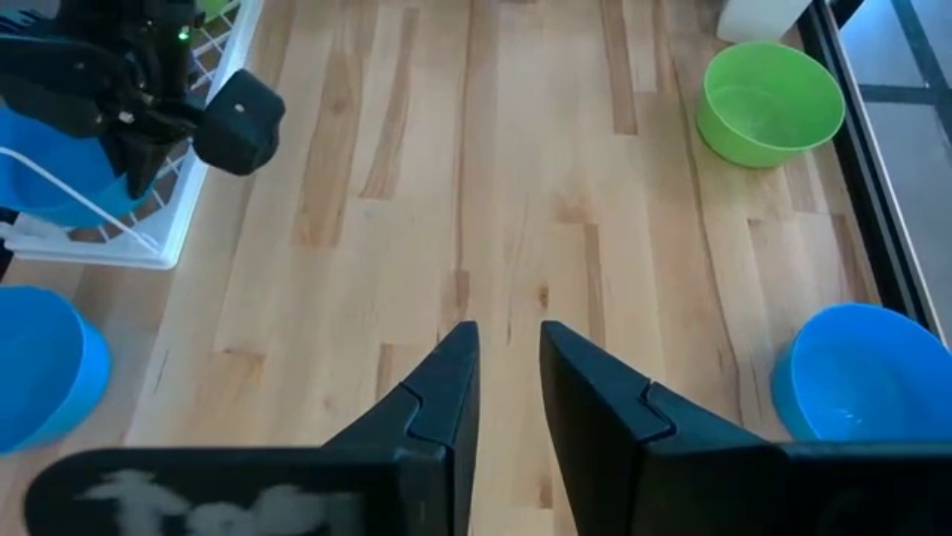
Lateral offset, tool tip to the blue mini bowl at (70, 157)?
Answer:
Probably 332 mm left.
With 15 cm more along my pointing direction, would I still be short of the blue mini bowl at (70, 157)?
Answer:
Yes
